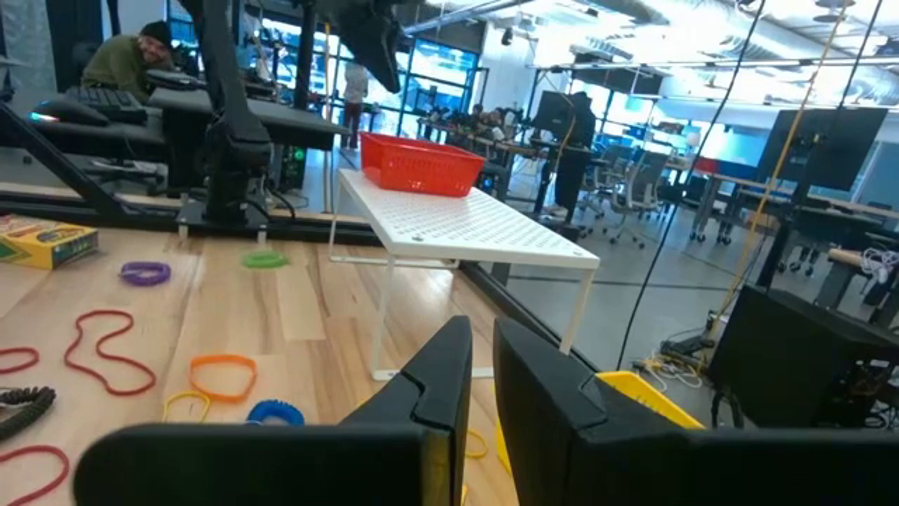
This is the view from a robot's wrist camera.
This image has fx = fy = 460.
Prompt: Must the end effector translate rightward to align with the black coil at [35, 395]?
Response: No

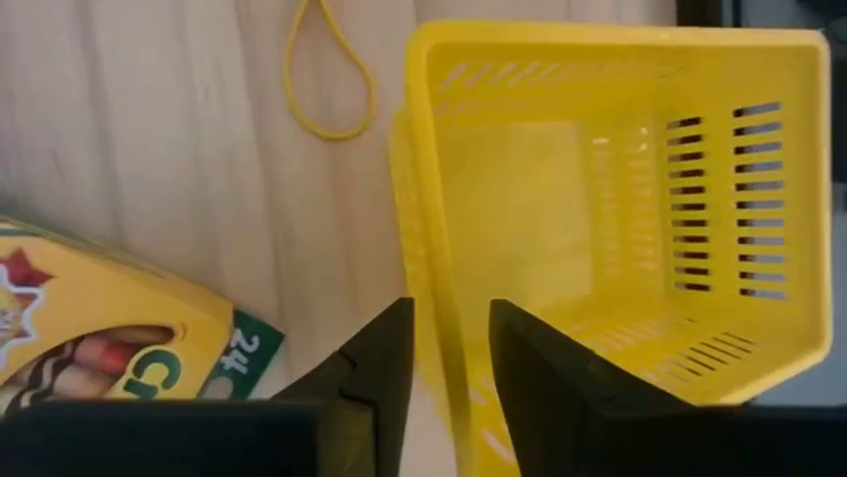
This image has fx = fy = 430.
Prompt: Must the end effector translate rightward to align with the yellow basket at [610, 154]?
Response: Yes

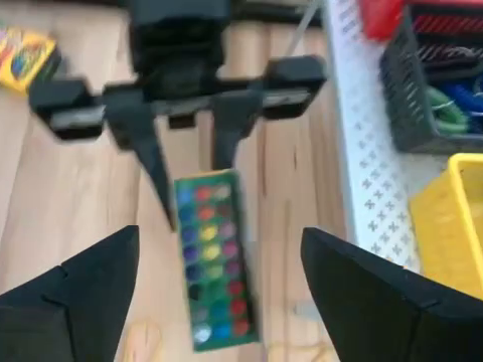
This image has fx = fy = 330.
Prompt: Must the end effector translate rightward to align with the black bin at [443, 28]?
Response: Yes

